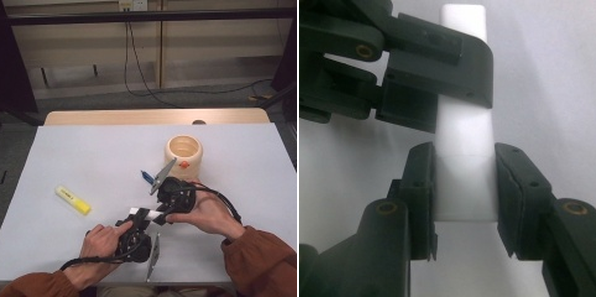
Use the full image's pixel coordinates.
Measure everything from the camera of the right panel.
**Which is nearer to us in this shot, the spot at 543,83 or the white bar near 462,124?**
white bar near 462,124

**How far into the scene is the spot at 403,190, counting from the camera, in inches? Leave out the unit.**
2.6

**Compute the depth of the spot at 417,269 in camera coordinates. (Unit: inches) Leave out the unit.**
5.7

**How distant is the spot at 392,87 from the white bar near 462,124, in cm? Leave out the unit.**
4.7

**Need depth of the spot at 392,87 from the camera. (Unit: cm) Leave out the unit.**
11.8

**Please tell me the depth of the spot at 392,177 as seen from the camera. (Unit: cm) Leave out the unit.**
15.3

